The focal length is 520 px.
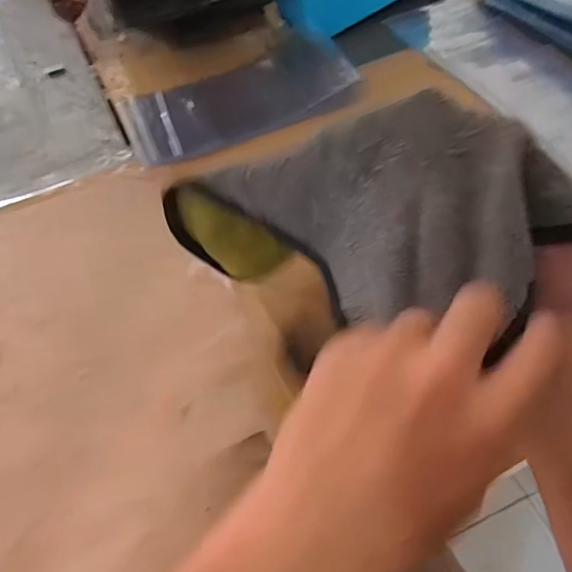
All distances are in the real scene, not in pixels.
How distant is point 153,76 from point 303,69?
22.5cm

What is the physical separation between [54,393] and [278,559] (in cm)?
30.5

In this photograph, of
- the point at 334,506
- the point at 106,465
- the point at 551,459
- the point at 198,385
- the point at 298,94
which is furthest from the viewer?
the point at 298,94

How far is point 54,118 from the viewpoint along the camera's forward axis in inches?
26.89

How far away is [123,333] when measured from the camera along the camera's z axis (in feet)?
1.497

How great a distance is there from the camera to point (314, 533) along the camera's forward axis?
6.43 inches

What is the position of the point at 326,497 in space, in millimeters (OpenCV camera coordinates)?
(13, 67, 166)

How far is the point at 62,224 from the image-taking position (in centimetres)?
54.7

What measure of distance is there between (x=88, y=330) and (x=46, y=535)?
6.76 inches

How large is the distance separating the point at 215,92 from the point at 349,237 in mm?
456

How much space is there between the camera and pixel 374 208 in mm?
275

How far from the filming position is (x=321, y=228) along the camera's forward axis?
0.295 m

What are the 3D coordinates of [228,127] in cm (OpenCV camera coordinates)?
(-6.8, -18.8, 62.0)

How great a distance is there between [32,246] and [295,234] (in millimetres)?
348

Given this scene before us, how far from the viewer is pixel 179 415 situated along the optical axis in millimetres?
407

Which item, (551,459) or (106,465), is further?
(106,465)

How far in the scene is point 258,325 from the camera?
17.84 inches

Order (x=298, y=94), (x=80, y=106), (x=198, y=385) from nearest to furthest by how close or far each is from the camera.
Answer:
(x=198, y=385) → (x=298, y=94) → (x=80, y=106)

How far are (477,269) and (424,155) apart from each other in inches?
2.55

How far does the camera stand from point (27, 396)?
0.410m

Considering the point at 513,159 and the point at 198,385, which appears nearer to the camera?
the point at 513,159

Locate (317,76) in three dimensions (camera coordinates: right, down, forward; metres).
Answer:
(0.038, -0.256, 0.639)

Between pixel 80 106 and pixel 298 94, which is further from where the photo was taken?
pixel 80 106
